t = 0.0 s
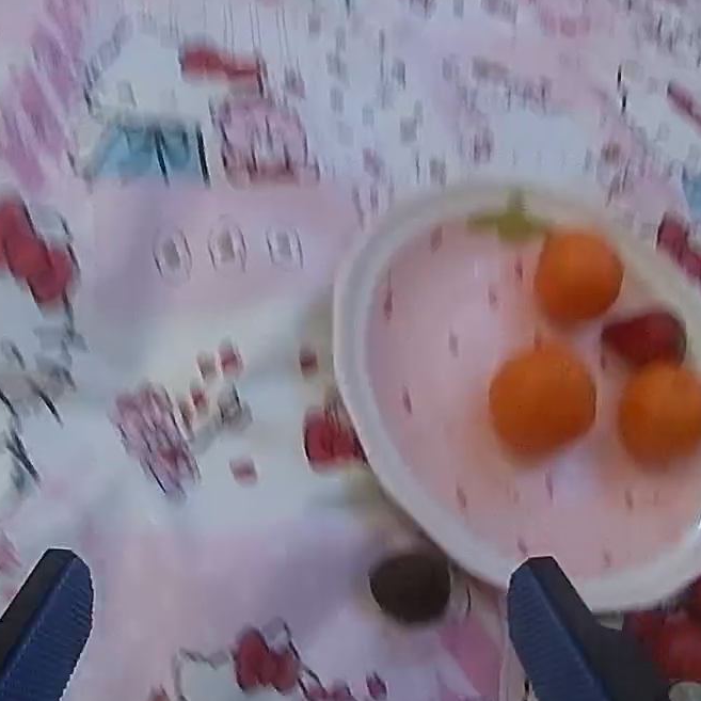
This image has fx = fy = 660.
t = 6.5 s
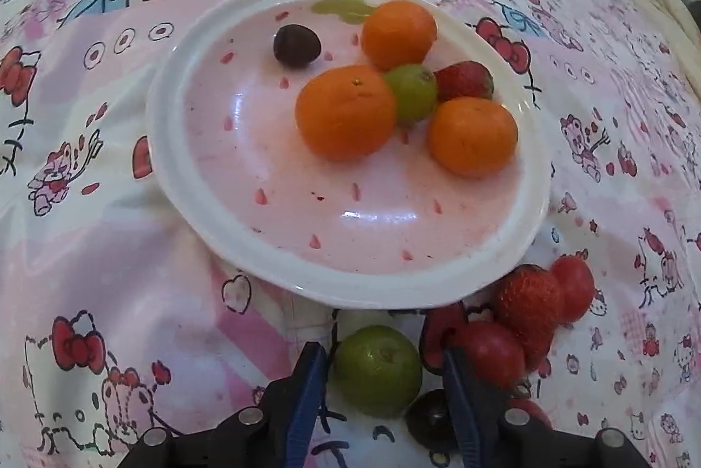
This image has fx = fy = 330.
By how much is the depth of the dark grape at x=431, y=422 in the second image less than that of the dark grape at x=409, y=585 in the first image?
8.9cm
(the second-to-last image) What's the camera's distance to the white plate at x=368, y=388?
~23.5cm
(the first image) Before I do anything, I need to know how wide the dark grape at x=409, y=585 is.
~2.6cm
